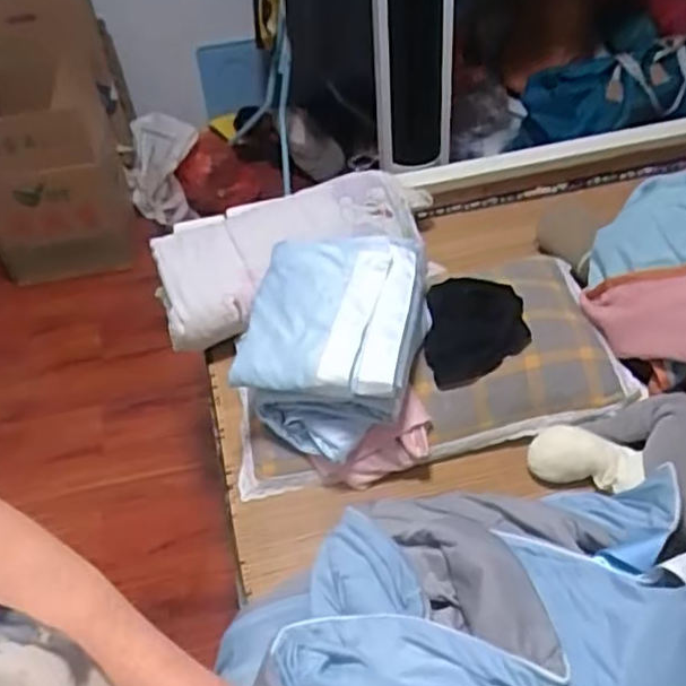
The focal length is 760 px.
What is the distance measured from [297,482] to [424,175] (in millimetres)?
679

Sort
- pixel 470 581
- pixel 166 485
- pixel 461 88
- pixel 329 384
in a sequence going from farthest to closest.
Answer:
pixel 461 88, pixel 166 485, pixel 329 384, pixel 470 581

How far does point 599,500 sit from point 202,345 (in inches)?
24.51

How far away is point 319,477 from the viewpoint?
1043 mm

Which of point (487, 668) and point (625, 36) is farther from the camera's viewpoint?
point (625, 36)

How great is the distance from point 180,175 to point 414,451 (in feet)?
4.575

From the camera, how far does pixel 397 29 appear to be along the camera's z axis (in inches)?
67.32

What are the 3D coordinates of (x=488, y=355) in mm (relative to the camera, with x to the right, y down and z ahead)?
(204, 17, 1070)

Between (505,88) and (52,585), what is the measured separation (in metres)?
2.034

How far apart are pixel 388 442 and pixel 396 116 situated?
96.7 cm

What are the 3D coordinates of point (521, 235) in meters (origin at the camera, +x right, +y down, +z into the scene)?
(0.317, -0.191, 1.355)

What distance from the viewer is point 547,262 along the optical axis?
1156 millimetres

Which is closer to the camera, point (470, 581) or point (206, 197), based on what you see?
point (470, 581)

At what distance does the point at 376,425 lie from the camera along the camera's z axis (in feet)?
3.344

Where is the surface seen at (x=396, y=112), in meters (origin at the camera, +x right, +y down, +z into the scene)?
(0.123, -0.536, 1.772)

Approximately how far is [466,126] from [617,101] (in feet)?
1.279

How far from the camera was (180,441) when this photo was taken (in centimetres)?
161.3

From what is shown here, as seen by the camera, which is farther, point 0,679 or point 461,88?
point 461,88

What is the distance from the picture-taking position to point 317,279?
1035mm

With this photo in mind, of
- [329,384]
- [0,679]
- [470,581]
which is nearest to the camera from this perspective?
[0,679]

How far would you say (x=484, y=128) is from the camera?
6.776ft

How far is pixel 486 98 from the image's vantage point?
2114 mm

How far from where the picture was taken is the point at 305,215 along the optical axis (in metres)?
1.248
